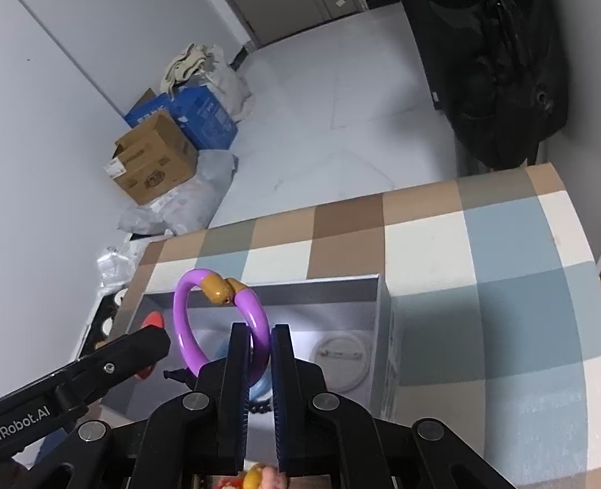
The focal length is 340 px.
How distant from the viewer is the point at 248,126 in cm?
144.7

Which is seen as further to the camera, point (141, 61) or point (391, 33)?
point (391, 33)

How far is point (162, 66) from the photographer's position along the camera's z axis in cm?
142.9

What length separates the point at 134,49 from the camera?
1258 millimetres

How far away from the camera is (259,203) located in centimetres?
108.3

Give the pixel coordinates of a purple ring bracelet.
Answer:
(192,310)

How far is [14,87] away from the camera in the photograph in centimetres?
72.8

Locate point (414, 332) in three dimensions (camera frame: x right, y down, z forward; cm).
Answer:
(7.3, 5.5, 20.1)

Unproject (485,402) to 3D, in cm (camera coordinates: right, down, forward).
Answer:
(10.6, 8.6, 15.4)

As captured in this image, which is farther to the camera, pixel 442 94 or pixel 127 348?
pixel 442 94

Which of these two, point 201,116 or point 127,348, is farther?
point 201,116

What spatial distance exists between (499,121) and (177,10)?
1.986 meters

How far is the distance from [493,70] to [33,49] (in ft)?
4.449

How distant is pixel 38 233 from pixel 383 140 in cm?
113.5

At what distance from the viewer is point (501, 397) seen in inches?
5.91

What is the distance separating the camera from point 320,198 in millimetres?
976

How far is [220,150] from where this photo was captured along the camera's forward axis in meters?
1.239

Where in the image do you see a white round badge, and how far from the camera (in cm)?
(340, 349), 21.2 cm

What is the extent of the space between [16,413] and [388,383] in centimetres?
16.3
